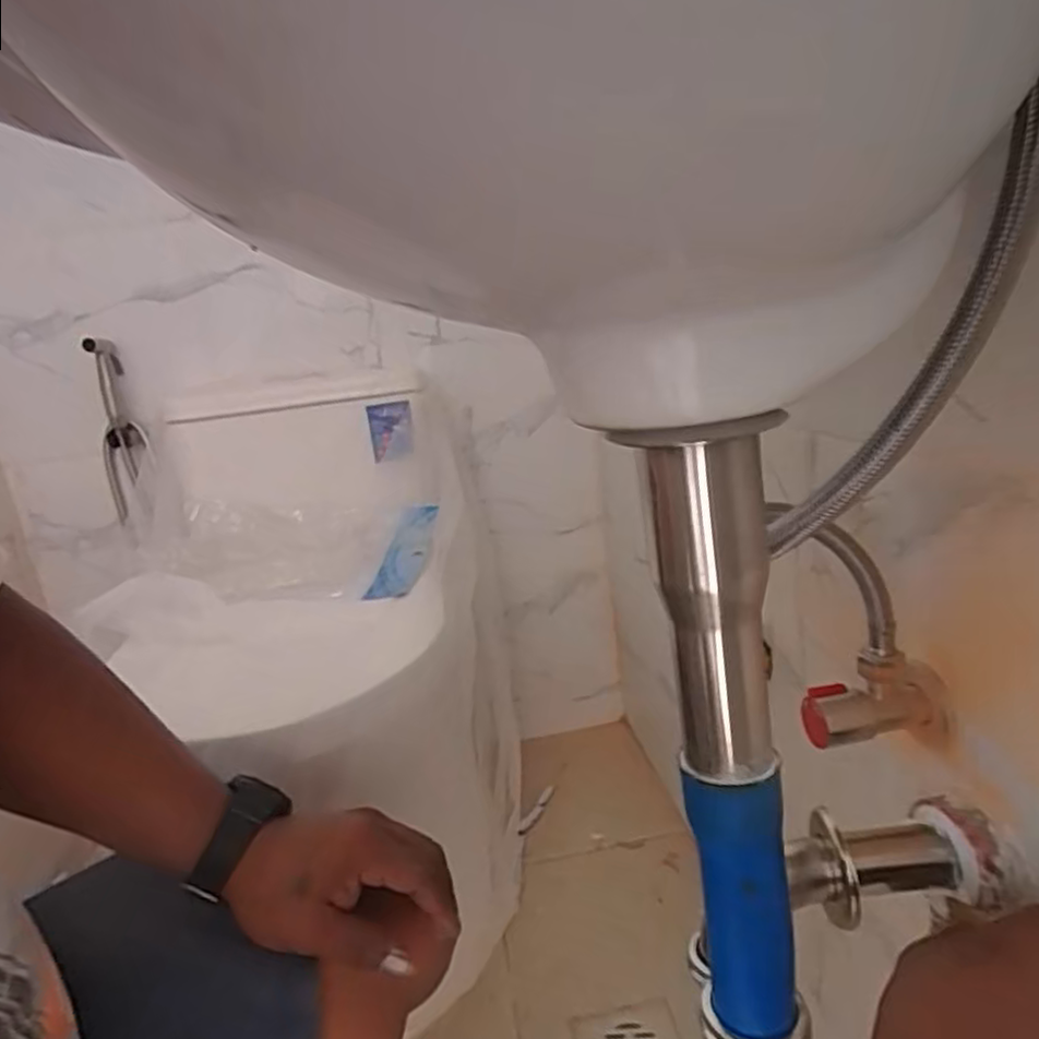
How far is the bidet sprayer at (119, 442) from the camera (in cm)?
100.6
